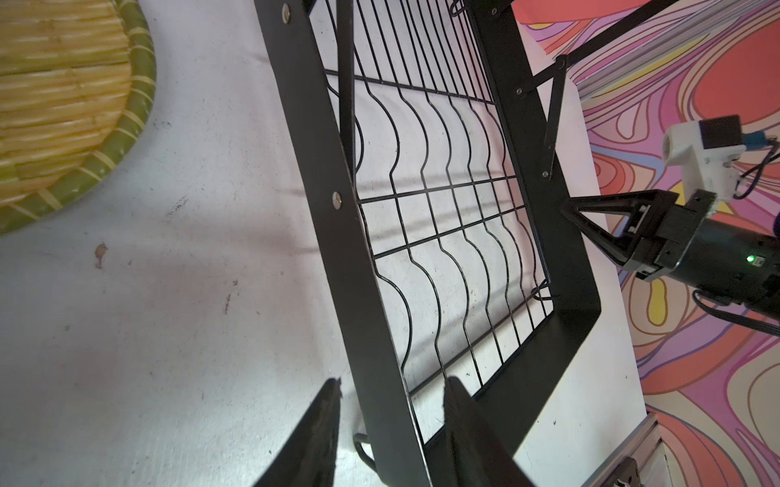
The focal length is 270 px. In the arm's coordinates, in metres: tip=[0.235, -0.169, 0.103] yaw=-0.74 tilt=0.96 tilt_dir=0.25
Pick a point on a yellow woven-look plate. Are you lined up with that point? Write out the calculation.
Yellow woven-look plate: at (77, 48)
Going straight down, the gripper lands at: (294, 367)
Gap right in the picture: about -0.117 m
Gap up in the picture: about 0.136 m
Picture right, in the arm's axes = (cos(yaw), sin(yaw)) = (cos(-0.74), sin(-0.74)) = (0.738, -0.674)
Picture up, in the arm's axes = (-sin(yaw), cos(yaw)) = (0.674, 0.738)
Move = gap right * picture right + gap up * picture up = -0.117 * (0.738, -0.674) + 0.136 * (0.674, 0.738) = (0.005, 0.179) m
New position = tip + move = (0.235, -0.169) + (0.005, 0.179) = (0.240, 0.010) m
Distance to move = sqrt(0.005^2 + 0.179^2) = 0.179 m
Lined up (within 0.02 m)? 0.179 >= 0.02, so no
